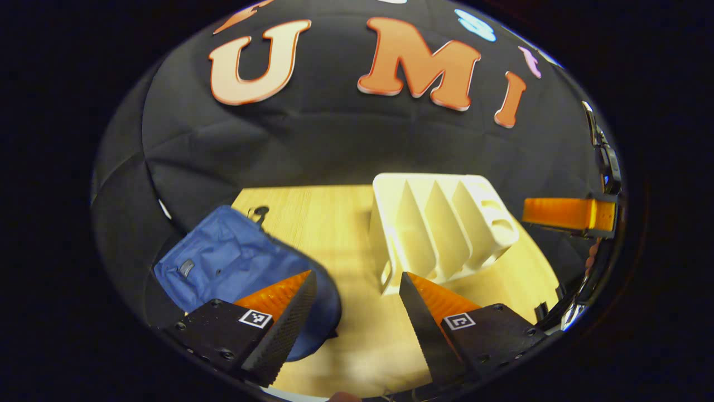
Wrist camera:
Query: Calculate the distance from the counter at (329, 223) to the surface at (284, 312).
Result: The distance from the counter at (329, 223) to the surface at (284, 312) is 46.9 centimetres.
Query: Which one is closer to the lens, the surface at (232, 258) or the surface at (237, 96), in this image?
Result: Between the surface at (232, 258) and the surface at (237, 96), the one more in the foreground is the surface at (232, 258).
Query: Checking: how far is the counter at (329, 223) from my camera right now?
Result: The camera sees the counter at (329, 223) at a depth of 54.5 centimetres.
